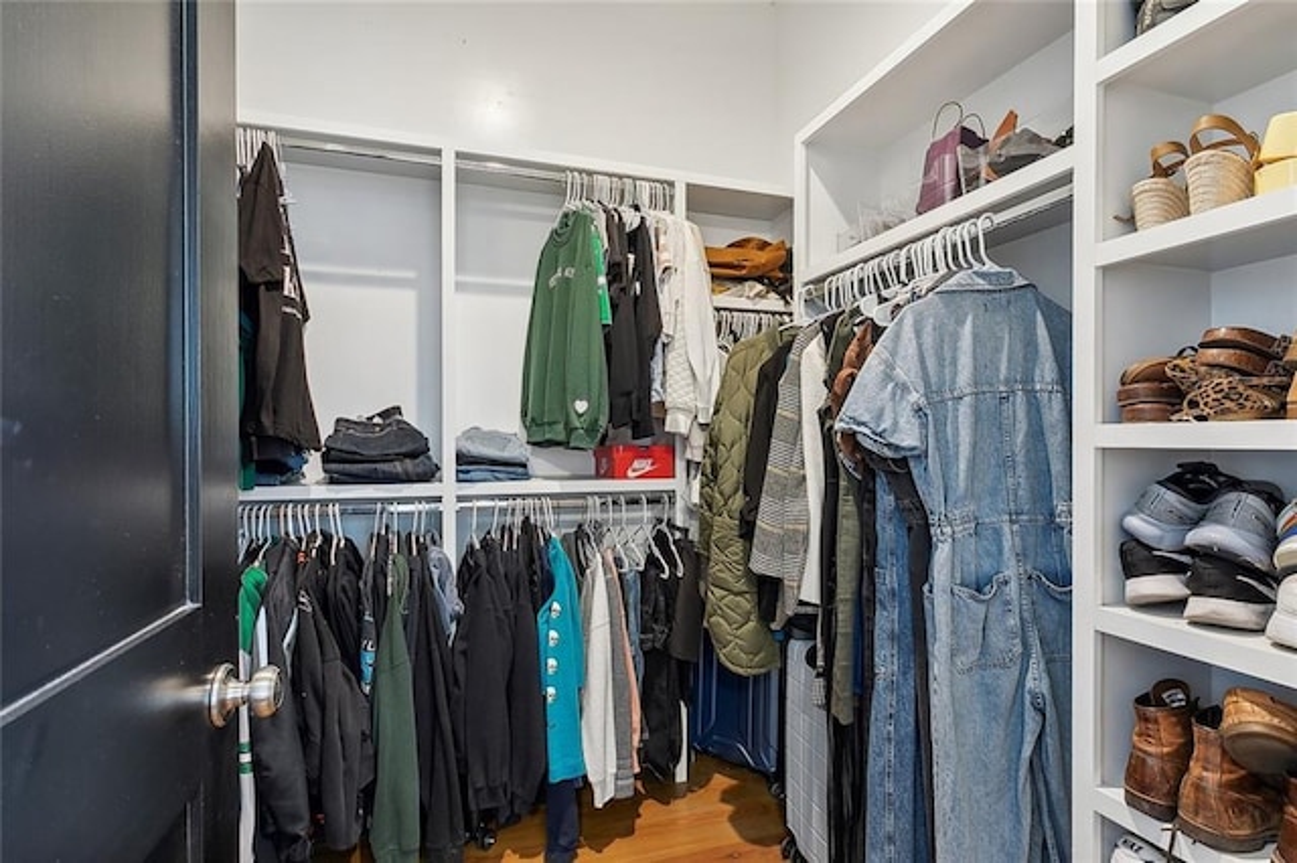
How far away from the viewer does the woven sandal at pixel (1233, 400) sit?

About 131 cm

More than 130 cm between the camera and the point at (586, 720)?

Yep

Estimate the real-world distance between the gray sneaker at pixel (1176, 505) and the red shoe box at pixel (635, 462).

About 158 cm

